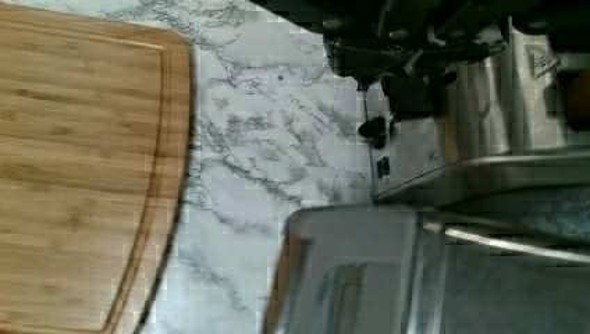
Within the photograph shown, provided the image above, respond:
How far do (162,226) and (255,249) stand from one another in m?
0.085

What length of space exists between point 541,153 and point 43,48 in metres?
0.410

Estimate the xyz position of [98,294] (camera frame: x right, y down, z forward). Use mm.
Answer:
(-166, 107, 351)

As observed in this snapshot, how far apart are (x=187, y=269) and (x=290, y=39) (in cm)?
24.8

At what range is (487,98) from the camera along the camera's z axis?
25.8 centimetres

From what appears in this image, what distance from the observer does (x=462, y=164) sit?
0.863 feet

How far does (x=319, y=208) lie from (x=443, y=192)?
12.9 cm

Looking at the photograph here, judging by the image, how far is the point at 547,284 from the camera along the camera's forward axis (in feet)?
0.690

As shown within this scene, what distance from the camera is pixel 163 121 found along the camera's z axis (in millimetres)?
392

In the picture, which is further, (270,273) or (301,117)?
(301,117)

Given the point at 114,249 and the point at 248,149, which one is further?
the point at 248,149

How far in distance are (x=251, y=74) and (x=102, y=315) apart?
0.253 meters

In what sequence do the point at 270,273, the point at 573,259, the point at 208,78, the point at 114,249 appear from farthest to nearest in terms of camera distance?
the point at 208,78, the point at 270,273, the point at 114,249, the point at 573,259

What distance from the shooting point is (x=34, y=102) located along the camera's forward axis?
14.86 inches

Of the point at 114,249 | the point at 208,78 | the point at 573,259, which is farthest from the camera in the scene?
the point at 208,78

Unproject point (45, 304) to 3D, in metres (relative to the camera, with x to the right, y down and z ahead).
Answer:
(-0.205, 0.113, 0.344)

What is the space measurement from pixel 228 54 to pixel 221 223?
6.63 inches

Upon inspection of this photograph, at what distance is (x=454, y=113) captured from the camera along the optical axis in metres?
0.271

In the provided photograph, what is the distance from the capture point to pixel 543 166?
252 millimetres

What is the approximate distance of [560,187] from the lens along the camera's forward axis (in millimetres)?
256

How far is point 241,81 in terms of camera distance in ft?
1.405

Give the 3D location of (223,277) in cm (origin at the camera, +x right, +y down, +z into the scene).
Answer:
(-7.0, 10.3, 38.5)

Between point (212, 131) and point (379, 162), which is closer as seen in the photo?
point (379, 162)
